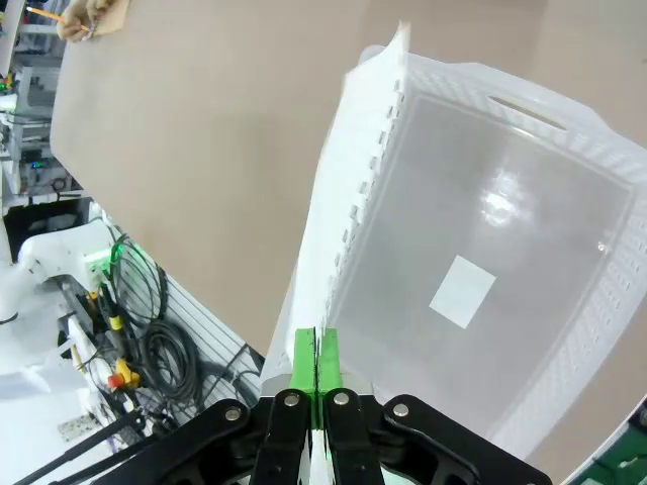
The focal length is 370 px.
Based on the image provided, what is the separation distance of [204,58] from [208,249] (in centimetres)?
23.6

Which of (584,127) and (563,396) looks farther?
(563,396)

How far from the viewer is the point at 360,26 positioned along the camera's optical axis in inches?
11.00

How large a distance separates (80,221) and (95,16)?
8.972 ft

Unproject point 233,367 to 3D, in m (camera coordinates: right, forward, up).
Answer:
(-0.174, 0.664, -0.219)

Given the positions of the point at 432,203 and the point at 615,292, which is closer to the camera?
the point at 615,292

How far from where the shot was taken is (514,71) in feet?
0.729

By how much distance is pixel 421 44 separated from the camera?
25.6 cm

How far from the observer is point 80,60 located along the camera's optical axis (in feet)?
1.948

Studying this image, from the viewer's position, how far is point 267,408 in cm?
10.1

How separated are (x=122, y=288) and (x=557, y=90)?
0.977 meters

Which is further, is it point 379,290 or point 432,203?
point 379,290

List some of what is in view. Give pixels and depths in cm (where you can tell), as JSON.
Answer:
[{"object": "pencil", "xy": [44, 13]}, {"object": "white mesh basket", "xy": [596, 314]}, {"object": "small white square", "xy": [462, 291], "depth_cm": 27.5}, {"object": "brown table", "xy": [183, 152], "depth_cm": 42.9}]

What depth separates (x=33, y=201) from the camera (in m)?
1.884

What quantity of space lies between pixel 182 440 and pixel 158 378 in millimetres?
830

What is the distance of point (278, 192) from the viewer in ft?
1.170

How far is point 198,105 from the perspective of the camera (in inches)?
15.82

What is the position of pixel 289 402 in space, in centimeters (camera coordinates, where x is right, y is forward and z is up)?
(-1.0, 10.0, -4.3)
